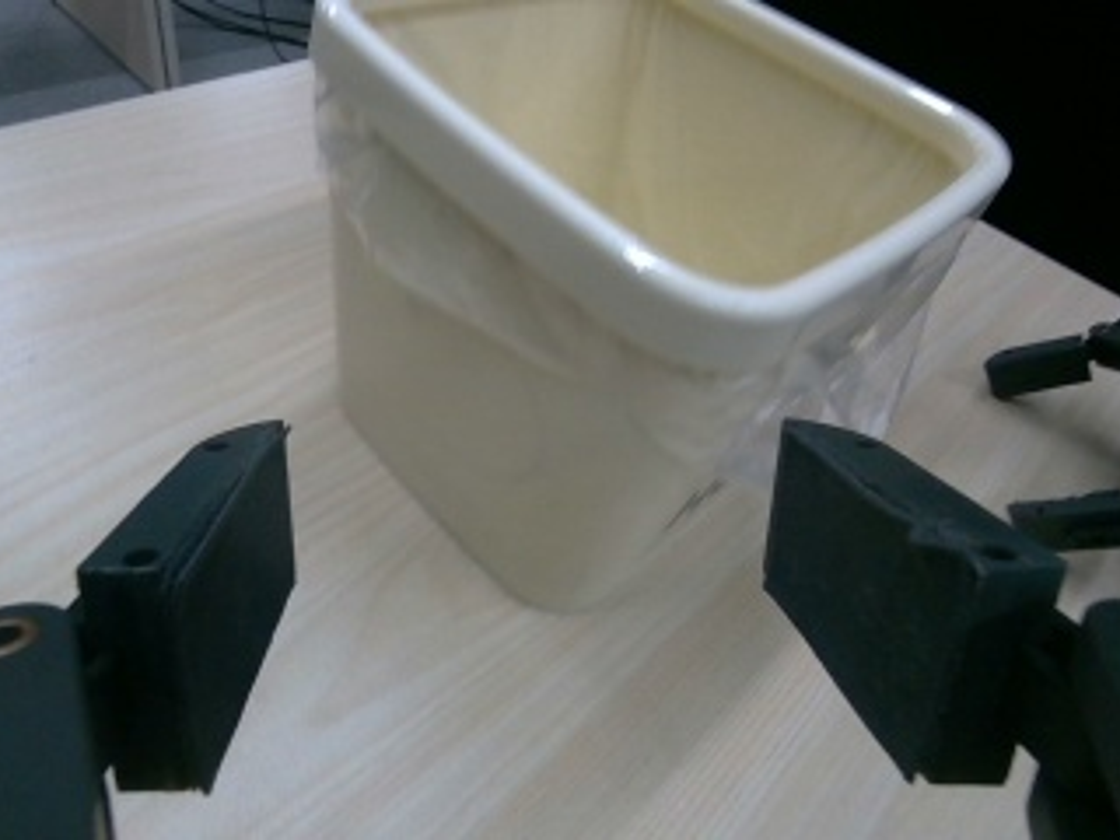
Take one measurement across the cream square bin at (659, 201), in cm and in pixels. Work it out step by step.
Actual size ~ 17.8 cm
Edges: (337, 304), (922, 304)
Size in pixels = 922 - 337 = 585 px
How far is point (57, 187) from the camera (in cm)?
37.2
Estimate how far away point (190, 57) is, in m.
1.722
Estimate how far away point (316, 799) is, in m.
0.212
